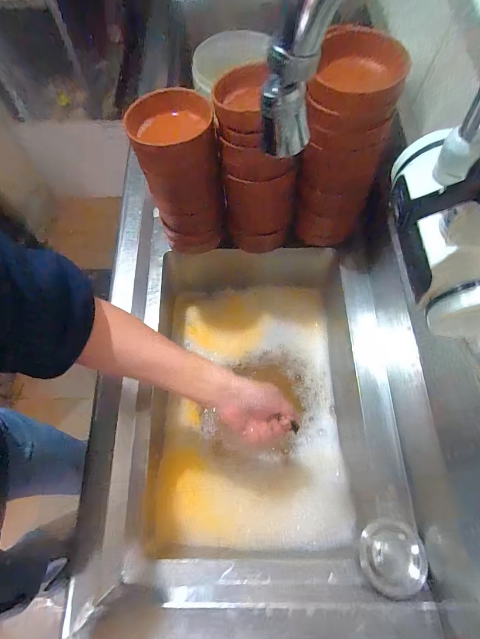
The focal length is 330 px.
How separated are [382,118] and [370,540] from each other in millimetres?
539

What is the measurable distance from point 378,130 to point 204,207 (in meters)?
0.250

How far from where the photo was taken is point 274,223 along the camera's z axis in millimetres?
550

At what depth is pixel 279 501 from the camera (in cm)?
56.1

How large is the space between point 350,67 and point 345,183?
138 millimetres

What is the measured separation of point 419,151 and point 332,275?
0.435 metres

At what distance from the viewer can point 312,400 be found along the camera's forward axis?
0.677 m

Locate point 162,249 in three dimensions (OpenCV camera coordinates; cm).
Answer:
(-14.9, -13.0, 62.5)

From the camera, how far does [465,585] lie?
1.300ft

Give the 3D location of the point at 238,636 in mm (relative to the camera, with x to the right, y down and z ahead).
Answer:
(-2, 379, 366)

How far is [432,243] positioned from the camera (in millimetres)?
244

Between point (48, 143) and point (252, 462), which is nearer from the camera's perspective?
point (252, 462)

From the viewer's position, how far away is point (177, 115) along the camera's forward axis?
19.42 inches

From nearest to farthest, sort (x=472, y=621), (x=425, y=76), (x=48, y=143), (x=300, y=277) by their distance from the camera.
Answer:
1. (x=472, y=621)
2. (x=425, y=76)
3. (x=300, y=277)
4. (x=48, y=143)

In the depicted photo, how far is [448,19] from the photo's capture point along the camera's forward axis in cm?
48.4

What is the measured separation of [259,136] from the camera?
0.427 metres

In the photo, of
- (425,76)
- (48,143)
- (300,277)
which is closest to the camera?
(425,76)

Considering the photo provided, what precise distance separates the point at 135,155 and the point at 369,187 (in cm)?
34.5

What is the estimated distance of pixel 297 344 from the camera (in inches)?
27.80

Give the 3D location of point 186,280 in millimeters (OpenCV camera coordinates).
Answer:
(-116, -82, 707)

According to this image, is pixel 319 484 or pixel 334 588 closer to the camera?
pixel 334 588

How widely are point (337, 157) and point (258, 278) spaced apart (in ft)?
1.015
